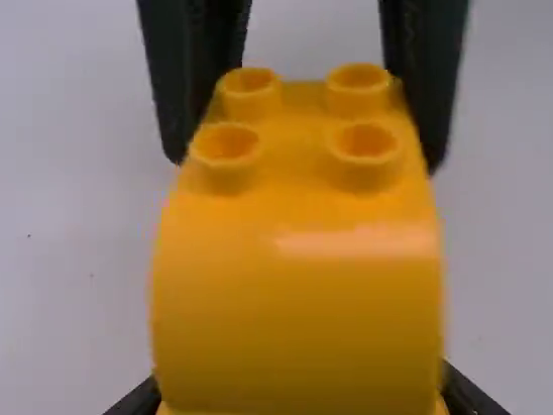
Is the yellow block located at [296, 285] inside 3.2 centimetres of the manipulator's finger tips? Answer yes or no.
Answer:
no
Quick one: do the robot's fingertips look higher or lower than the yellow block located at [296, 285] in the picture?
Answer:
lower
